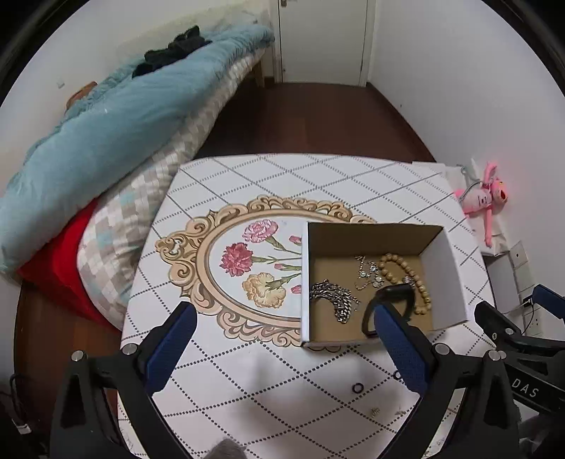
Which is the more distant of the black watch at column 395, row 293 and the table at column 247, row 184?
Answer:
The table
I'm wondering how far the table at column 247, row 184 is from the black watch at column 395, row 293.
Answer:
Approximately 0.280 m
How far off is the open cardboard box at column 441, row 279 from the spot at pixel column 208, row 156?
Answer:
Approximately 1.215 m
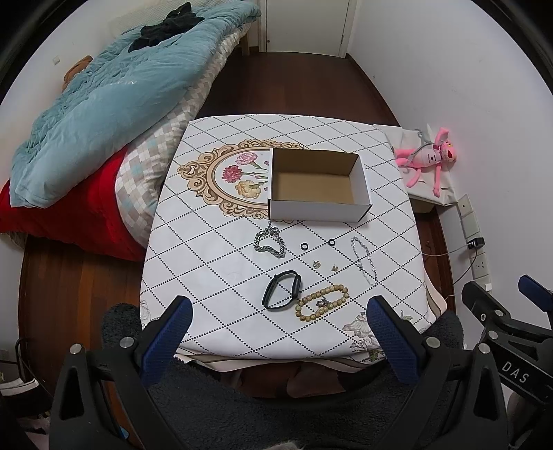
Which is the more distant of the spot at pixel column 218, row 339 and the open white cardboard box at column 318, row 183?
Answer:
The open white cardboard box at column 318, row 183
I'm wondering how far the open white cardboard box at column 318, row 183 is from the white diamond-pattern cloth at column 221, row 263.
Answer:
Approximately 0.253 m
How far off is the spot at pixel column 213, row 260 from the black wristband at column 281, row 290?
Answer:
Approximately 0.133 m
